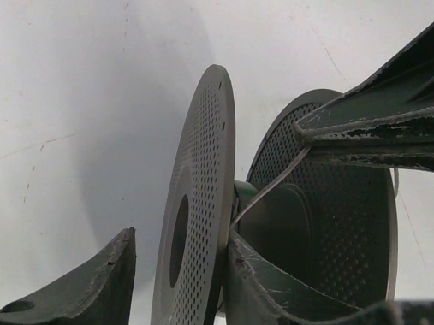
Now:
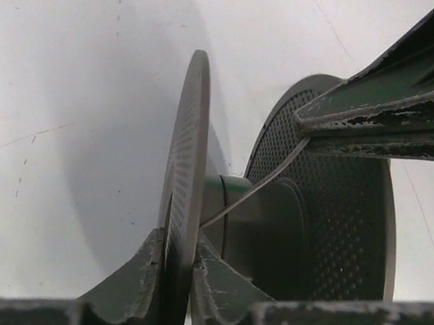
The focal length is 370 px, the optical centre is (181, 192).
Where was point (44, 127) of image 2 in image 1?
[52, 136]
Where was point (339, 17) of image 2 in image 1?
[332, 38]
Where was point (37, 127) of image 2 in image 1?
[45, 135]
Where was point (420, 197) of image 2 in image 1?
[408, 208]
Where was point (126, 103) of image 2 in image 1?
[131, 115]
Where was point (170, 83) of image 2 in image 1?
[173, 96]
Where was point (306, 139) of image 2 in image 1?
[307, 149]
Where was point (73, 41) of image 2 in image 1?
[81, 55]
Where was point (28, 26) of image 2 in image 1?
[39, 40]
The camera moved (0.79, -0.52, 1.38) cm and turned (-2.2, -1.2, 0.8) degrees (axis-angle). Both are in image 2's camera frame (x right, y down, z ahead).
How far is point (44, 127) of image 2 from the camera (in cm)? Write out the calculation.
In image 1: (52, 136)
Lens distortion: small
Corrected for the turn = (52, 136) rotated by (2.2, 1.2, -0.8) degrees = (59, 124)
Parallax in x = 59 - 44 = 15 px
Pixels from centre = 59 - 181 = -122 px
Depth = (focal length · move right - pixels from centre · move ahead) / parallax = (370 · 0.79 - (-122) · 1.38) / 15 = (292.3 - (-168.36)) / 15 = 460.66 / 15 = 30.7 cm
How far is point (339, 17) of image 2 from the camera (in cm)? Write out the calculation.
In image 1: (332, 38)
Lens distortion: small
Corrected for the turn = (332, 38) rotated by (2.2, 1.2, -0.8) degrees = (341, 17)
Parallax in x = 341 - 339 = 2 px, too small to triangulate
Depth ≈ 35.5 cm
